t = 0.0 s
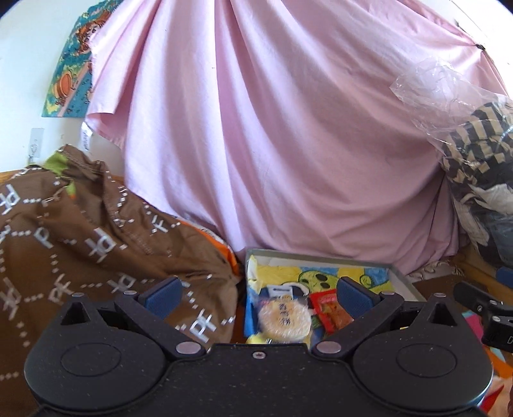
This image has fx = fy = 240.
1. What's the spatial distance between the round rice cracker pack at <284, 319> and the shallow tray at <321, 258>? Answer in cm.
Around 21.2 cm.
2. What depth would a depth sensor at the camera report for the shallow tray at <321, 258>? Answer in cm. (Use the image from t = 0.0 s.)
Around 48.0 cm.
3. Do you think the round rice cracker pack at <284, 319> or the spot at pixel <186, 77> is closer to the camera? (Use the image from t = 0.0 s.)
The round rice cracker pack at <284, 319>.
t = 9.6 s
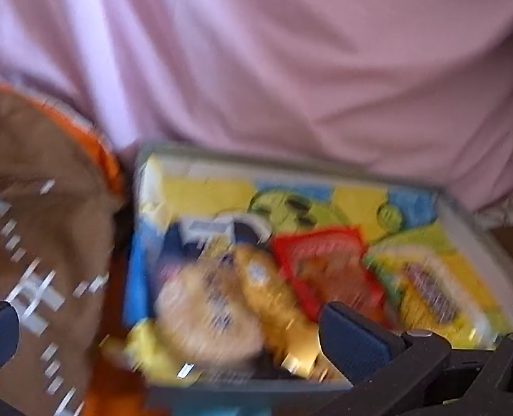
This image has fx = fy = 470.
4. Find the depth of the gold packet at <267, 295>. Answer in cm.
Around 28.8 cm.
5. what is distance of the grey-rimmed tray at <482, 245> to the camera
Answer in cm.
Around 45.1 cm.
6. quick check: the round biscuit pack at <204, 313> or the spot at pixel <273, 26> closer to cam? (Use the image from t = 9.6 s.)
The round biscuit pack at <204, 313>.
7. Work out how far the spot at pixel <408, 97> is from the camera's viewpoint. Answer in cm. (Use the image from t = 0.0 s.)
Around 40.0 cm.
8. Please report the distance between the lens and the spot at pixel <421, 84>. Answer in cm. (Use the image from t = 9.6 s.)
Around 47.0 cm.
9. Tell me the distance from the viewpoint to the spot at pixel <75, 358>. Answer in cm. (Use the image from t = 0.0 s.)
Around 4.4 cm.
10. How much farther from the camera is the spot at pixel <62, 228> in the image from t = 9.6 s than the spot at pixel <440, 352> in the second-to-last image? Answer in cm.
18.9 cm.
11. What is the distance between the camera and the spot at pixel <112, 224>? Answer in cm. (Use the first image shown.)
Around 25.3 cm.
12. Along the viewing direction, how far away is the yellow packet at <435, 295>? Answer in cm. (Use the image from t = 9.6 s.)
Around 33.1 cm.
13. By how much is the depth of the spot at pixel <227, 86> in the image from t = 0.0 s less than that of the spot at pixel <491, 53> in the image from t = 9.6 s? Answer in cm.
9.6 cm.
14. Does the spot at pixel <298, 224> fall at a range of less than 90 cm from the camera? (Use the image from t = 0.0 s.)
Yes.
